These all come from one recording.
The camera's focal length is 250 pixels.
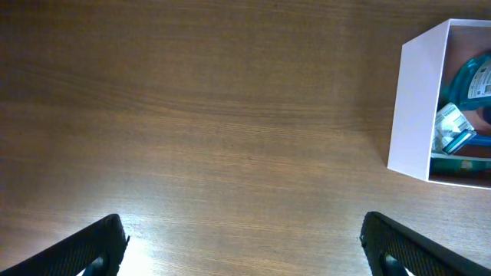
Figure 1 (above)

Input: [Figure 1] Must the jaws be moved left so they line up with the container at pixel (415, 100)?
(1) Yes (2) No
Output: (2) No
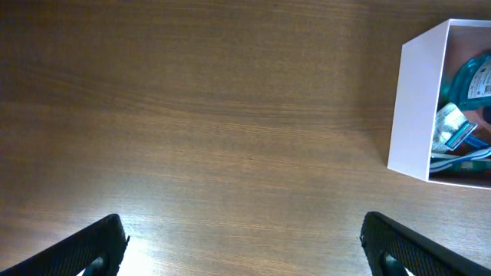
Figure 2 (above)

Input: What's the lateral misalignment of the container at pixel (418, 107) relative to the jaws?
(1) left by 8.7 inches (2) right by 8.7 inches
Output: (2) right by 8.7 inches
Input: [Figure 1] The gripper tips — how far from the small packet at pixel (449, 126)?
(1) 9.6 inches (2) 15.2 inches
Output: (2) 15.2 inches
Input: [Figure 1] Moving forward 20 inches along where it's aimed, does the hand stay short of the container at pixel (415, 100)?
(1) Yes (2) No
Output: (2) No
